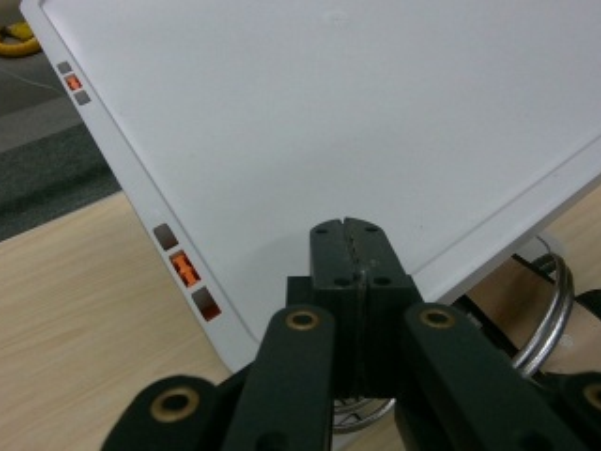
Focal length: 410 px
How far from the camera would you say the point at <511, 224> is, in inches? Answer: Somewhere near 3.9 in.
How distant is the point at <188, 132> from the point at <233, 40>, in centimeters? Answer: I get 5.7 cm.
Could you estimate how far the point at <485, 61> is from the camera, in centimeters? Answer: Roughly 15.6 cm.
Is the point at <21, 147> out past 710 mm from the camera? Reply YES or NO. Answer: YES
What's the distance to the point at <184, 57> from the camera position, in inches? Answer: Close to 6.8 in.
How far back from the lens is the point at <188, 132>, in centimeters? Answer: 14.7 cm, roughly.
